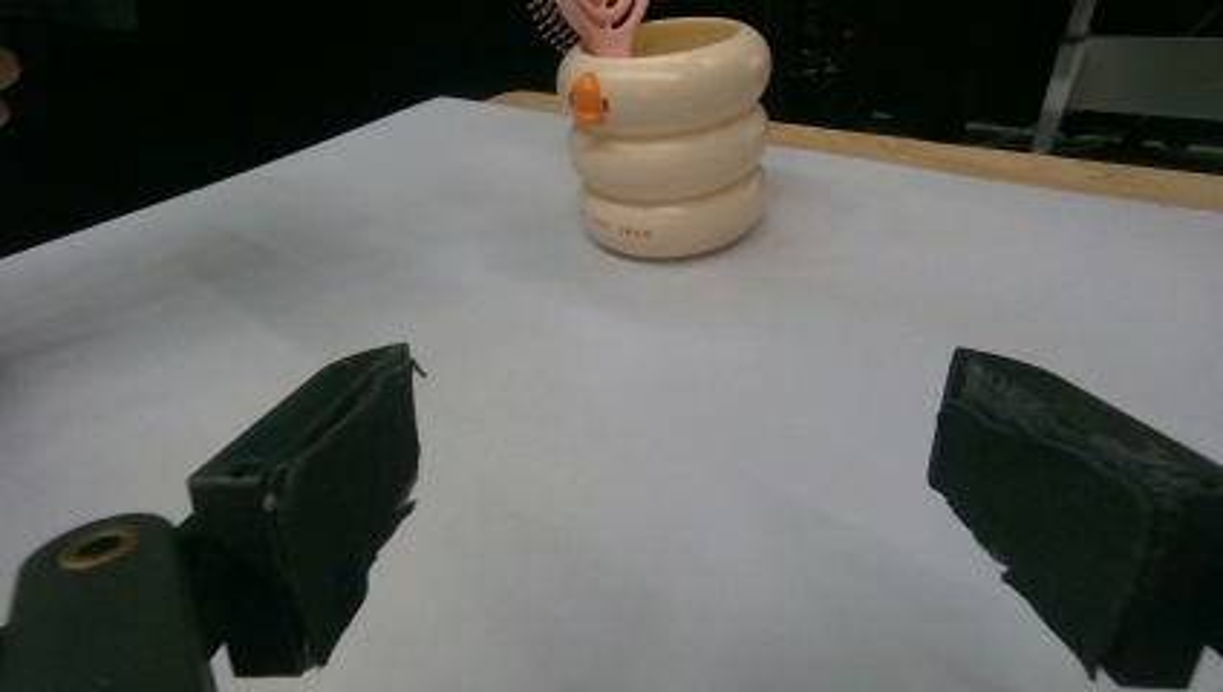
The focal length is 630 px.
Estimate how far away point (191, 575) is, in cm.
6.2
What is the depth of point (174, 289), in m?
0.373
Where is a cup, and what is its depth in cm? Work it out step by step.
Location: (670, 136)
Opposite edges: (569, 138), (765, 138)
Size in the image = 765 - 569 = 196 px
Physical size ≈ 9.5 cm
Distance from the camera = focal length · physical size / size in the image = 630 · 9.5 / 196 = 30.5 cm
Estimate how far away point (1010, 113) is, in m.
1.801
